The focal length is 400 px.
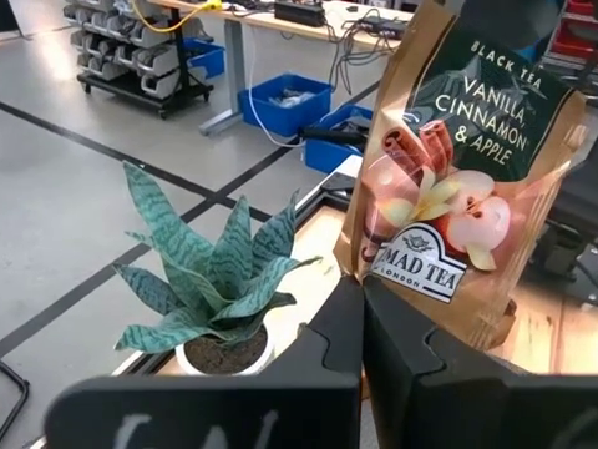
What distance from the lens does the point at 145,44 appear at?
8.660ft

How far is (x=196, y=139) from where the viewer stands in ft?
8.728

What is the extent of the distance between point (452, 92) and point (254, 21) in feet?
7.149

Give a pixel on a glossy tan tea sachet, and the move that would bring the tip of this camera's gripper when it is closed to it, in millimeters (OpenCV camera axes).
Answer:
(460, 175), offset (26, -33, -4)

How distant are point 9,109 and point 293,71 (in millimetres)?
2063

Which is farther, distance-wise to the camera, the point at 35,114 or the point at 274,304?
the point at 35,114

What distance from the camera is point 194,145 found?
2.598 meters

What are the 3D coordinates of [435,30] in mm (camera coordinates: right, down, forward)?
(34, -49, 100)

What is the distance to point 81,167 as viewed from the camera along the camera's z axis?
2.336m

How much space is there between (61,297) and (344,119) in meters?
1.808

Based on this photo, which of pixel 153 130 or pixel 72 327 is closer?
pixel 72 327

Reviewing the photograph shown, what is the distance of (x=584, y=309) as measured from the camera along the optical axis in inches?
20.36

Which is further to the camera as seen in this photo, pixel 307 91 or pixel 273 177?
pixel 307 91

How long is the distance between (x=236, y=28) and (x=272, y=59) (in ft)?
2.893

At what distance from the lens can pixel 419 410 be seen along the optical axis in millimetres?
59

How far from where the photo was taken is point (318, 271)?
1.884 ft

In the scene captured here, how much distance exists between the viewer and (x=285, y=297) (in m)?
0.309

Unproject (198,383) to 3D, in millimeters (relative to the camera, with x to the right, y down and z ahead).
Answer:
(-9, 14, 35)
